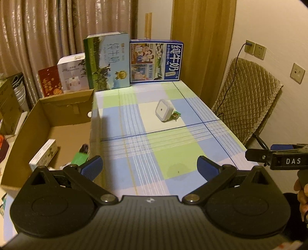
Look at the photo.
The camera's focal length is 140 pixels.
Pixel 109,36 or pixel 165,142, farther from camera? pixel 109,36
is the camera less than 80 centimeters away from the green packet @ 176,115 Yes
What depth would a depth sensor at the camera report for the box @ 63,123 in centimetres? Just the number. 46.8
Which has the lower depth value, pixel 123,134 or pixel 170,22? pixel 123,134
